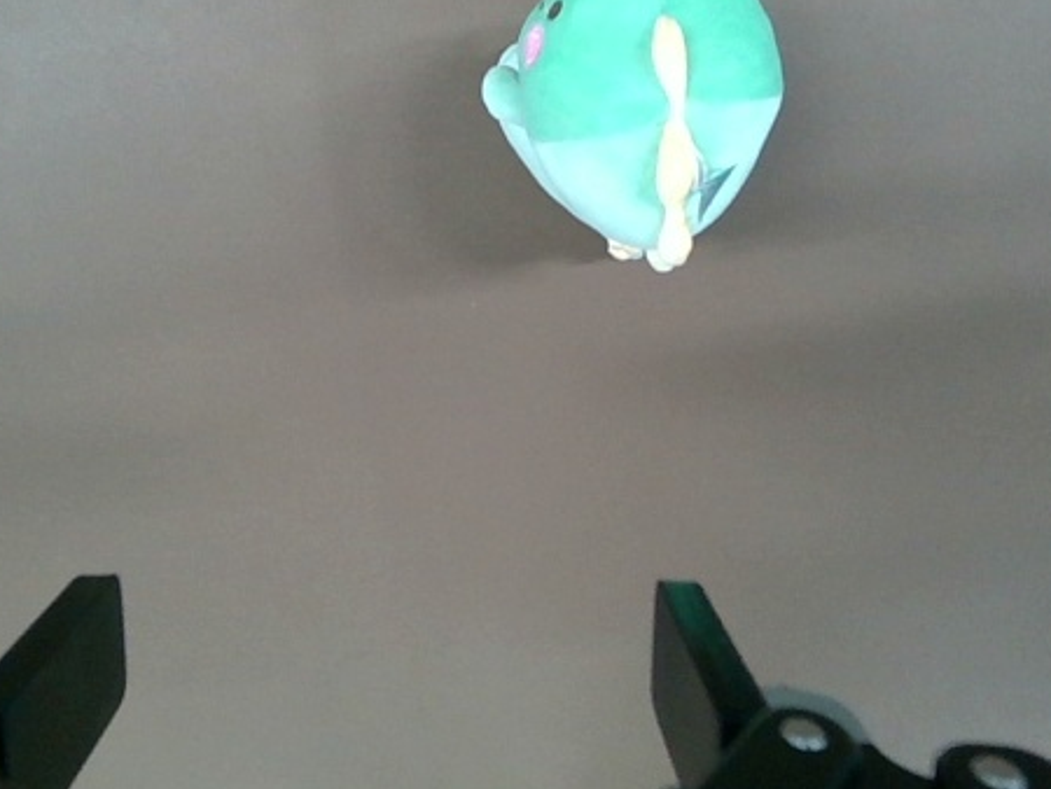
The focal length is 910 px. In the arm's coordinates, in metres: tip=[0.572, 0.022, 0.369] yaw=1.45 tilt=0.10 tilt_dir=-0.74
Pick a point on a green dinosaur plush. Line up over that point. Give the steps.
Green dinosaur plush: at (641, 92)
Spot straight below the gripper: (466, 254)
Offset right in the image ~ 0.071 m
Offset up in the image ~ 0.091 m
Image right, in the arm's axes = (cos(yaw), sin(yaw)) = (cos(1.45), sin(1.45)) = (0.121, 0.993)
Image up, in the arm's axes = (-sin(yaw), cos(yaw)) = (-0.993, 0.121)
Move = offset right * image right + offset up * image up = 0.071 * (0.121, 0.993) + 0.091 * (-0.993, 0.121) = (-0.082, 0.082) m
Goal = tip + move = (0.572, 0.022) + (-0.082, 0.082) = (0.490, 0.104) m
Distance to move = sqrt((-0.082)**2 + 0.082**2) = 0.116 m
Lined up already (within 0.02 m)? 0.116 >= 0.02, so no
